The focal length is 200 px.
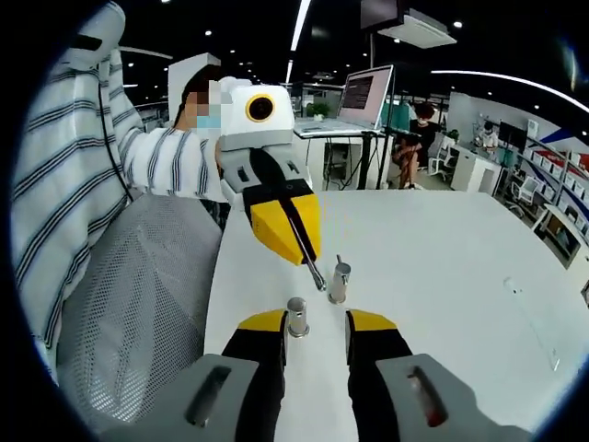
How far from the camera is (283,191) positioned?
147 millimetres

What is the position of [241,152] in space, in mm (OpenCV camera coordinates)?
(-63, -70, 171)

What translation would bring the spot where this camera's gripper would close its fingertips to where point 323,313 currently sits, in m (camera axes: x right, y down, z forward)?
(0.018, 0.058, 0.121)

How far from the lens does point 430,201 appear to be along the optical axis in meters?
0.546

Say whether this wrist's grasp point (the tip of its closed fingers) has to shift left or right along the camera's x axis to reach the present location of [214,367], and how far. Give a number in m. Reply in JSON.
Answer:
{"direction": "left", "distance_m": 0.038}

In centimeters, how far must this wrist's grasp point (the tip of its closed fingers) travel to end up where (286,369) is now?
12.0

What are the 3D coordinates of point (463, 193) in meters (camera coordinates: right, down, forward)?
(0.676, -0.138, 0.638)

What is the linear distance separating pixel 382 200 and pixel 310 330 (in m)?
0.423

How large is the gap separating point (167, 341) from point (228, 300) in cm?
11.6

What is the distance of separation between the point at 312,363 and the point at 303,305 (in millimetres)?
80

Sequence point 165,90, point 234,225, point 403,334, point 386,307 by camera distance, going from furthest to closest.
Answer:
point 165,90, point 234,225, point 386,307, point 403,334

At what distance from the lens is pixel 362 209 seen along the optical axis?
482 millimetres

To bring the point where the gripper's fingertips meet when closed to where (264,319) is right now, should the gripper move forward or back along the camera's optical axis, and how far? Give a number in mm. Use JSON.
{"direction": "back", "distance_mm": 31}

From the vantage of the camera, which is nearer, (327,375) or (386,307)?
(327,375)

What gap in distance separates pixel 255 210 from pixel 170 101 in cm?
407.2

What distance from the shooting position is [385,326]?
0.266ft

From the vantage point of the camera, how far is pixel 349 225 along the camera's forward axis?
1.382 ft

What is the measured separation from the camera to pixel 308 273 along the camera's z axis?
30.8 centimetres

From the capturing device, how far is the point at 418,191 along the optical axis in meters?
0.600

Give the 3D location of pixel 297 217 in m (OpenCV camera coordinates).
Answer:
(-0.006, -0.005, 0.135)

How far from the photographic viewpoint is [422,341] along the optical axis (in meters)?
0.196

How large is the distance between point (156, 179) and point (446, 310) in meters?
0.481

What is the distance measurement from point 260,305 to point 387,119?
1.842 metres

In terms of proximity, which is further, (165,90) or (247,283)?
(165,90)

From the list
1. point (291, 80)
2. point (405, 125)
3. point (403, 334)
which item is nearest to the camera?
point (403, 334)

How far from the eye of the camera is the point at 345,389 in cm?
15.8

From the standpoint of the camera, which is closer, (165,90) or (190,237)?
(190,237)
